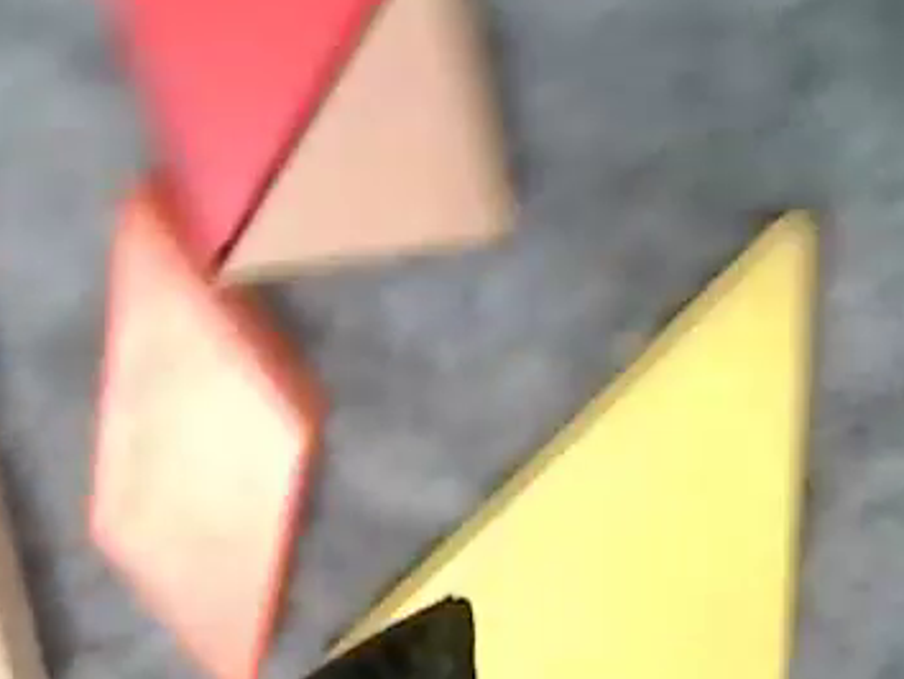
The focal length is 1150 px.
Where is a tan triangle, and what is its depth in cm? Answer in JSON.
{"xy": [394, 172], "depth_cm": 12.8}
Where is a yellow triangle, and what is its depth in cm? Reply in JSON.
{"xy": [626, 570], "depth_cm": 15.8}
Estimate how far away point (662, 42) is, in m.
0.129
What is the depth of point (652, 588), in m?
0.159
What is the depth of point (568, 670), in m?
0.167
